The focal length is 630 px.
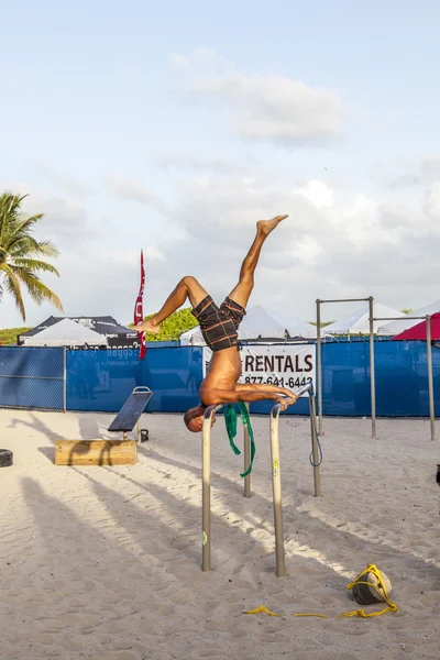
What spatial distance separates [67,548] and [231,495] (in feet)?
8.07

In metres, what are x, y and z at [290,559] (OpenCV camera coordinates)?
(0.63, 2.04, 5.66)

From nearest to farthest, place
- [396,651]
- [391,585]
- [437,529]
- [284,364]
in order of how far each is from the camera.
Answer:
[396,651] → [391,585] → [437,529] → [284,364]

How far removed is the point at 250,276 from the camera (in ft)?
16.2

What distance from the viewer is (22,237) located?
30453mm

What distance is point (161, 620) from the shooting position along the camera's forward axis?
4430 mm

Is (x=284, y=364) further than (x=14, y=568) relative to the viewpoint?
Yes

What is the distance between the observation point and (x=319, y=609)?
15.0 feet

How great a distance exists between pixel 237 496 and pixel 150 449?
12.7 ft

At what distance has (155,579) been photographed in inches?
207

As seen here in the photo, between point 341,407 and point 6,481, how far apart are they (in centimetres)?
868

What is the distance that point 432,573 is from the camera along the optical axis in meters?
5.20

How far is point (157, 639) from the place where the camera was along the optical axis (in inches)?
163

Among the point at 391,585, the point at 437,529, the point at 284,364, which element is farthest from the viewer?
the point at 284,364

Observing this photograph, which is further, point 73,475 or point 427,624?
point 73,475

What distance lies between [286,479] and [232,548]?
9.44ft

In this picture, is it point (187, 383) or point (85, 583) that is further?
point (187, 383)

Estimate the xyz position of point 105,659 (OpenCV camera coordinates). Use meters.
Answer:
(-0.70, 2.01, 3.87)

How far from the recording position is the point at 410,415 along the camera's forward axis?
14789mm

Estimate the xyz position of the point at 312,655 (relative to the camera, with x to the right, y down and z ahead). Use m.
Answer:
(0.56, 1.97, 3.85)

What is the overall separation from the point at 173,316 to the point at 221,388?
1755 inches

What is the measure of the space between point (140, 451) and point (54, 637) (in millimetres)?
7048

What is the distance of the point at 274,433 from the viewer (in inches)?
210
